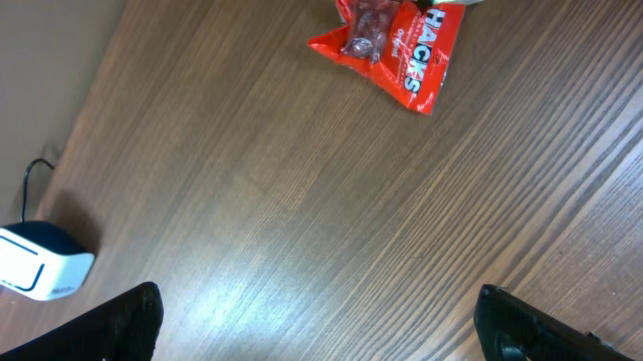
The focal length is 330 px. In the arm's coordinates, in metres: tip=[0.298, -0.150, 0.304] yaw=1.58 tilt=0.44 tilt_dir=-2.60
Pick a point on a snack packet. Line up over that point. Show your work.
Snack packet: pixel (394, 41)
Spot straight below the gripper: (380, 195)
Offset right in the image ≈ 0.016 m
Offset up in the image ≈ 0.172 m
Image right, in the arm's axes = (cos(yaw), sin(yaw)) = (cos(1.58), sin(1.58)) = (-0.009, 1.000)
Image up, in the arm's axes = (-sin(yaw), cos(yaw)) = (-1.000, -0.009)
Move = offset right · image right + offset up · image up = 0.016 · (-0.009, 1.000) + 0.172 · (-1.000, -0.009) = (-0.172, 0.014) m
Target = tip + move = (0.298, -0.150) + (-0.172, 0.014) = (0.126, -0.136) m
Length of the move = √((-0.172)² + 0.014²) = 0.173 m
Lined up to begin with (within 0.02 m)? 0.173 ≥ 0.02, so no
